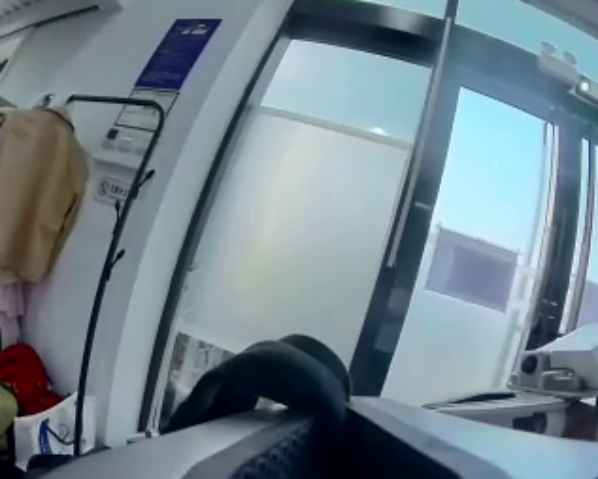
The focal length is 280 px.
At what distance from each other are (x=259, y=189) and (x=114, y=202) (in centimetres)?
69.1

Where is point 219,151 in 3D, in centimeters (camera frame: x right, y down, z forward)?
(-40.0, -44.1, 140.9)

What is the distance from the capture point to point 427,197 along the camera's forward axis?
125.2 centimetres

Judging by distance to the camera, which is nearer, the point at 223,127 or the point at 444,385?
the point at 444,385

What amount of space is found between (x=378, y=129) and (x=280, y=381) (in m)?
1.538

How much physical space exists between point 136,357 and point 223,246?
671 mm

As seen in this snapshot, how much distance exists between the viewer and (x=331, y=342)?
126.8cm

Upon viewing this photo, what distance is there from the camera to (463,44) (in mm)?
1321

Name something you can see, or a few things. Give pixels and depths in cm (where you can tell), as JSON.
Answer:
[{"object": "black strap", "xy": [268, 378], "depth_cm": 9.4}, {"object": "beige coat", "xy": [16, 193]}]

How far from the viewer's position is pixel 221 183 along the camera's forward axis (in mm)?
1469

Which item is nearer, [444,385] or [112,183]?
[444,385]

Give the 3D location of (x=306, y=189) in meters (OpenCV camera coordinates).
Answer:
(0.035, -0.250, 1.417)

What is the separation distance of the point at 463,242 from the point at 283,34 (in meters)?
1.552

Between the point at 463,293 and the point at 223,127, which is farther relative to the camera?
the point at 223,127

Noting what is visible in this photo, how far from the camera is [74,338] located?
44.47 inches

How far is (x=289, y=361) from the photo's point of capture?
0.315ft

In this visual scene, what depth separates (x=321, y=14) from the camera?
1.466 metres

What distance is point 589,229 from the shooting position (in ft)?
3.585
